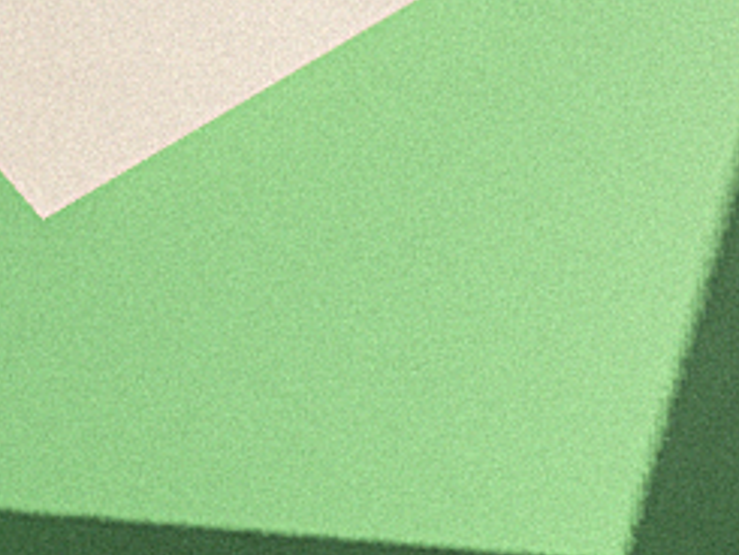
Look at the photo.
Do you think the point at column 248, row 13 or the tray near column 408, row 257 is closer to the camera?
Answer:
The point at column 248, row 13.
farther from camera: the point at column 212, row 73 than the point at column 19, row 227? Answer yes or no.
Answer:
No.
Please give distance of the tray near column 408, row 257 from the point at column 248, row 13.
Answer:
Around 2.2 inches.
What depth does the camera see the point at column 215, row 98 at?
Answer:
Around 5.9 inches.
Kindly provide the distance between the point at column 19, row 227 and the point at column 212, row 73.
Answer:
Around 2.1 inches.
